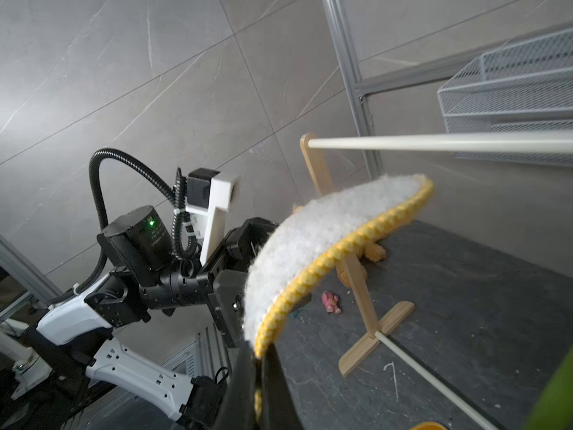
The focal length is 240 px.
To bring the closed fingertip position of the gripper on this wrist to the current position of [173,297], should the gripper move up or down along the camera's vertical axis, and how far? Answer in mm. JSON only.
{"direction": "down", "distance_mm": 35}

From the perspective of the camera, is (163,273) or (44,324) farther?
(44,324)

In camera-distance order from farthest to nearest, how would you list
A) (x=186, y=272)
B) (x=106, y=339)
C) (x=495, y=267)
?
(x=495, y=267), (x=106, y=339), (x=186, y=272)

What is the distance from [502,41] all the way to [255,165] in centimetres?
54.3

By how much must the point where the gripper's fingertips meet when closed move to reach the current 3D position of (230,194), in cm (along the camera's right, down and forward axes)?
(-4.4, -6.9, 12.6)

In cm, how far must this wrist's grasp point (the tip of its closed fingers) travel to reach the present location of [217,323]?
15.4

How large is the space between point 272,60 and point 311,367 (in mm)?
734

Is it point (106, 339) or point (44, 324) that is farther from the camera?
point (106, 339)

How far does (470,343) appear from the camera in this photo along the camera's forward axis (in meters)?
0.501

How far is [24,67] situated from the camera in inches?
17.92

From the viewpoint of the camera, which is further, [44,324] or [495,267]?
[495,267]

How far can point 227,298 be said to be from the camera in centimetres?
21.4

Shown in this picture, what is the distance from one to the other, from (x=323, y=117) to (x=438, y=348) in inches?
24.00

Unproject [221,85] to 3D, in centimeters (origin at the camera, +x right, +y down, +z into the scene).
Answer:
(-17.4, -31.8, 61.7)

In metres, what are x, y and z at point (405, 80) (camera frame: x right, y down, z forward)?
(0.282, -0.303, 0.617)

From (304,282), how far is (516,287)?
0.676m

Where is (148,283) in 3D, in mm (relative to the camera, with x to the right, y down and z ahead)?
(-158, 73, 258)

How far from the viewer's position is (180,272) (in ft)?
0.806

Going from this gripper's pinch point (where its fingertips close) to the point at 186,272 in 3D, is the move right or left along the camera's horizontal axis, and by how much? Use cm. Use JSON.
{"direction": "left", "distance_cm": 9.6}

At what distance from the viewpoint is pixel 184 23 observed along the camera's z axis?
550 millimetres

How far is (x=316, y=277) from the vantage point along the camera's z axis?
0.074 m

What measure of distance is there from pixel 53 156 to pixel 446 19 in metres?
0.888

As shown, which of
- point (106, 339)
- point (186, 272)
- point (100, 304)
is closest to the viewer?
point (186, 272)

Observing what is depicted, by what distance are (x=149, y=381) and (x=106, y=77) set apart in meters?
0.642

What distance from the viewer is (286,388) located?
69 mm

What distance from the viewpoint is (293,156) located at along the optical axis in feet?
2.467

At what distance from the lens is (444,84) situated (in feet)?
1.804
